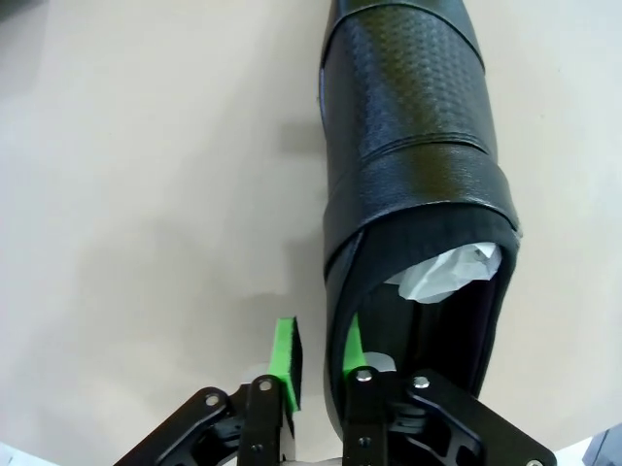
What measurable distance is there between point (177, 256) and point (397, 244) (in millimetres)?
136

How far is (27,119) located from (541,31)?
0.342m

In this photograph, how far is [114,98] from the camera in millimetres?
170

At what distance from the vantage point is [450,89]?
0.381 feet

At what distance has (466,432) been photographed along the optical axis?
7.5cm

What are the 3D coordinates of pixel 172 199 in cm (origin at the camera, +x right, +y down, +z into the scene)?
(-7.8, -2.2, 18.3)

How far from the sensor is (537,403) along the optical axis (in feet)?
0.742

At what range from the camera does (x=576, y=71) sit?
17.3 cm

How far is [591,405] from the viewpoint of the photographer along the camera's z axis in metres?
0.234

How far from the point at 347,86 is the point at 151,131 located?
0.113 m

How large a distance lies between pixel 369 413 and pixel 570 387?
0.263m

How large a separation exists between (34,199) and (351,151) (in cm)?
20.4

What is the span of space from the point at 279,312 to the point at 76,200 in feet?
0.466

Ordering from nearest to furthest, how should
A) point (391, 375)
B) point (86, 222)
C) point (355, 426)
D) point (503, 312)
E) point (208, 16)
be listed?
1. point (355, 426)
2. point (391, 375)
3. point (208, 16)
4. point (86, 222)
5. point (503, 312)

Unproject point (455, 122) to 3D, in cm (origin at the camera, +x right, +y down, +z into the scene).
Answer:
(4.9, -4.0, 11.0)

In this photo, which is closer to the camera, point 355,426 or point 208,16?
point 355,426

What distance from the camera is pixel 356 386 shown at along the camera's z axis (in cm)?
9.7

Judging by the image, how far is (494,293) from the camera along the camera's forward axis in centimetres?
12.1

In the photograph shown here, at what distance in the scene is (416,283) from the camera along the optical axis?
125 millimetres

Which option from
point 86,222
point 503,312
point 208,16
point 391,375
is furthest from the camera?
point 503,312

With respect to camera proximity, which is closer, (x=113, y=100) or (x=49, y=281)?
(x=113, y=100)

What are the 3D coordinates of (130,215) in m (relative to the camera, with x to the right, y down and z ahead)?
(-0.105, -0.014, 0.184)

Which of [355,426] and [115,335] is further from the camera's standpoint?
[115,335]
